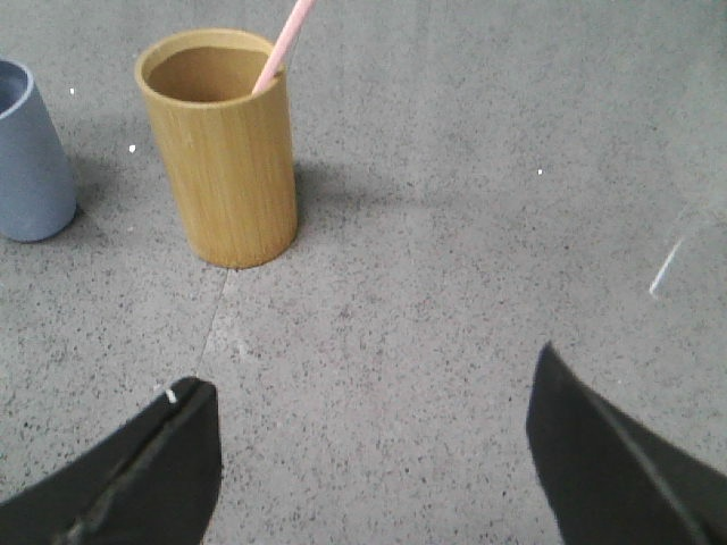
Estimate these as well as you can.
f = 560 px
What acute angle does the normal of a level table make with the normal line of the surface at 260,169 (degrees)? approx. 90 degrees
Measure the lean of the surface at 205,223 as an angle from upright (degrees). approx. 0 degrees
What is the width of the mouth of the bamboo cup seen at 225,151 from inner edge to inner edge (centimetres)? approx. 8 centimetres
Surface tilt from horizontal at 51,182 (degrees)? approx. 83 degrees
